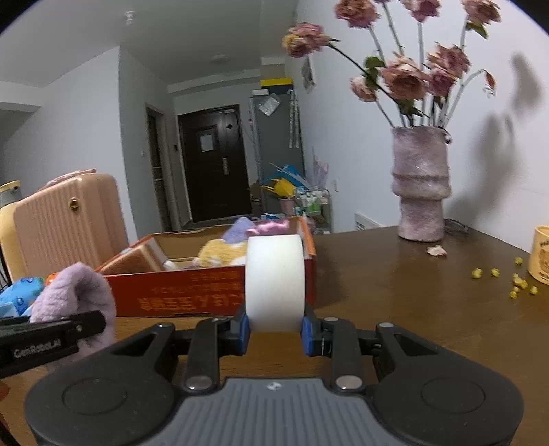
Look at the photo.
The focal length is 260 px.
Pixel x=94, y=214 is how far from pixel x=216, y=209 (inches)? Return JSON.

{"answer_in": 170.5}

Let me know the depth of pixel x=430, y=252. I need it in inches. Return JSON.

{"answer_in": 15.8}

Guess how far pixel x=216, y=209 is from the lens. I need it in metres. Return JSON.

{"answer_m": 4.645}

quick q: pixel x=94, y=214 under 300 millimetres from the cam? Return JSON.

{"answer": false}

